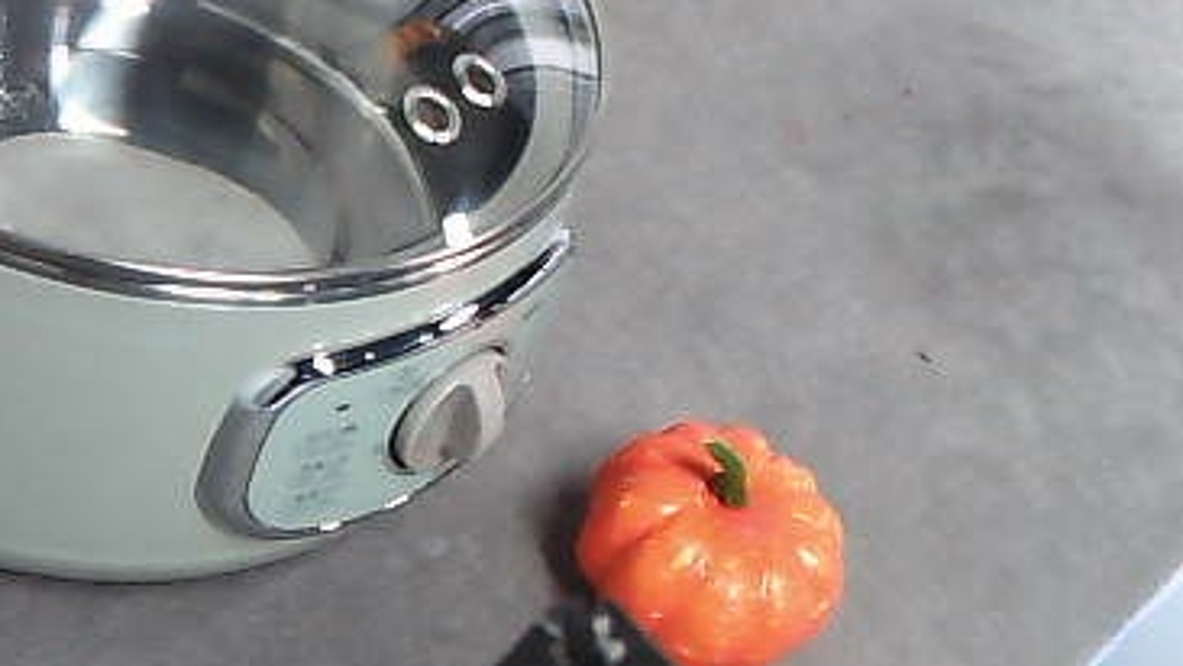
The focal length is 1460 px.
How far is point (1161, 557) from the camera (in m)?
0.568
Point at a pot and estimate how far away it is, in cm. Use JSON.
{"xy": [117, 92], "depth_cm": 49.9}
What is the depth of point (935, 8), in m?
0.797
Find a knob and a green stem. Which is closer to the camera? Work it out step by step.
Knob: at (447, 425), depth ≈ 38.6 cm
Green stem: at (728, 483), depth ≈ 44.5 cm
Depths: 38.6 < 44.5
Answer: knob
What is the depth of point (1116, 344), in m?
0.652
